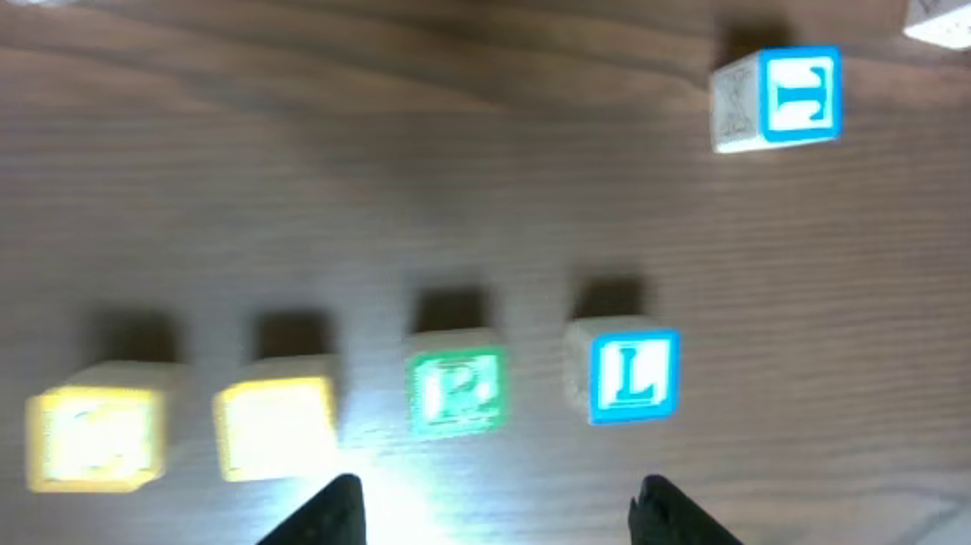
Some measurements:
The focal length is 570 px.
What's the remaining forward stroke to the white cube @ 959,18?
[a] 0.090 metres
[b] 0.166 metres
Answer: [b] 0.166 metres
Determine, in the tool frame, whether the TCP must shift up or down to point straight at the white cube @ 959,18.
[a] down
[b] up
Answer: [b] up
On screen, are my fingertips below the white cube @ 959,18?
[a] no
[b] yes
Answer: [b] yes
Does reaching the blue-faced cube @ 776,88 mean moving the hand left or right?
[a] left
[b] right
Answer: [b] right
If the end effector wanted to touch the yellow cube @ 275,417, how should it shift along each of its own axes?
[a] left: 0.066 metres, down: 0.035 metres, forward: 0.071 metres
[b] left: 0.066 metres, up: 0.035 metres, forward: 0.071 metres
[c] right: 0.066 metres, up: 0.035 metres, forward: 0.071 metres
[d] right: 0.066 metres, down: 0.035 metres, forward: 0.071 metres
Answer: [a] left: 0.066 metres, down: 0.035 metres, forward: 0.071 metres
